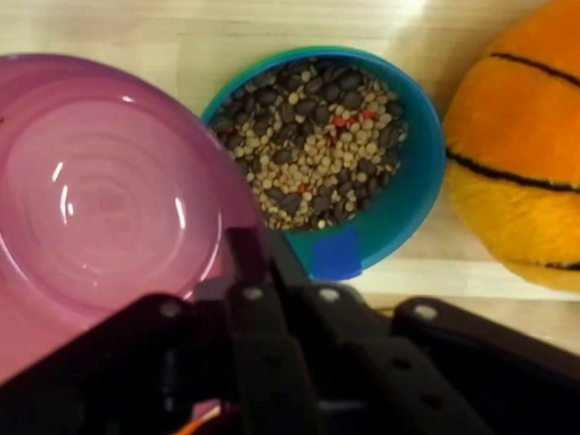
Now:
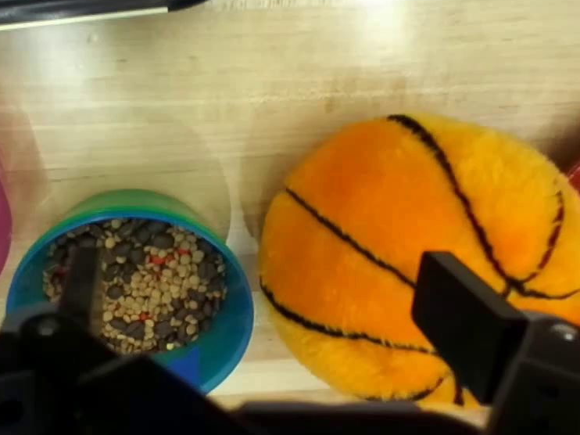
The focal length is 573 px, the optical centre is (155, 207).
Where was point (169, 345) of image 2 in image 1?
[321, 223]
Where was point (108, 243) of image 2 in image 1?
[291, 99]
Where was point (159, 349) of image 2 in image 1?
[310, 226]
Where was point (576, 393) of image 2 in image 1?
on the gripper
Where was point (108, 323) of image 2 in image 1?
[264, 192]
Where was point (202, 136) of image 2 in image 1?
[397, 0]
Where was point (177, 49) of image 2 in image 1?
out of view
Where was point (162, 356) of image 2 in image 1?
[312, 235]
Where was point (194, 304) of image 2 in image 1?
[362, 177]
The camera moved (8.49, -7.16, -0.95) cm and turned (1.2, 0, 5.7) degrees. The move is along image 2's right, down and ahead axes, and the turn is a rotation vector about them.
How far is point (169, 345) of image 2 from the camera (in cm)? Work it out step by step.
Match in image 1: (321, 223)
Lens distortion: small
With the camera's turn undone = (321, 223) rotated by (-1.2, 0, -5.7) degrees = (322, 218)
Disparity in x = 322 - 169 = 153 px
Pixels from centre = 322 - 155 = 167 px
Depth = (focal length * move right - pixels from centre * move ahead) / disparity = (573 * 8.49 - 167 * (-0.95)) / 153 = (4864.77 - (-158.65)) / 153 = 5023.42 / 153 = 32.8 cm
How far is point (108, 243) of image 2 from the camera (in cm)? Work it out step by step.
Match in image 1: (291, 99)
Lens distortion: small
With the camera's turn undone = (291, 99) rotated by (-1.2, 0, -5.7) degrees = (280, 98)
Disparity in x = 280 - 108 = 172 px
Pixels from centre = 280 - 155 = 125 px
Depth = (focal length * move right - pixels from centre * move ahead) / disparity = (573 * 8.49 - 125 * (-0.95)) / 172 = (4864.77 - (-118.75)) / 172 = 4983.52 / 172 = 29.0 cm
